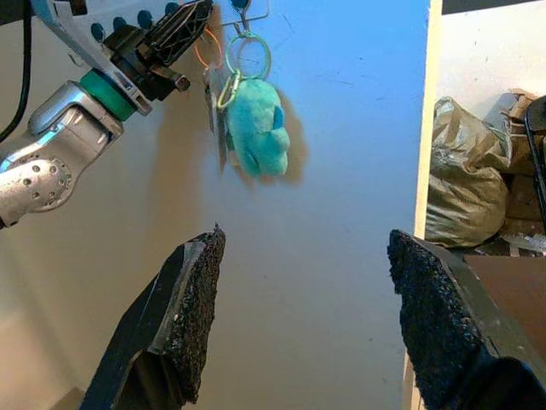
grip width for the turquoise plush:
0.053m
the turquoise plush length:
0.094m
